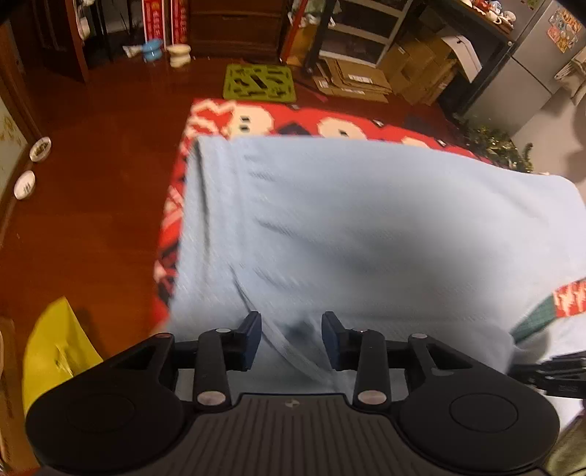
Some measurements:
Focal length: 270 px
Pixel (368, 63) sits 49.3 inches from the camera.
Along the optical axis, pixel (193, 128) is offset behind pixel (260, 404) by 8.7 inches.
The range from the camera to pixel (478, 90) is 40.6 inches.
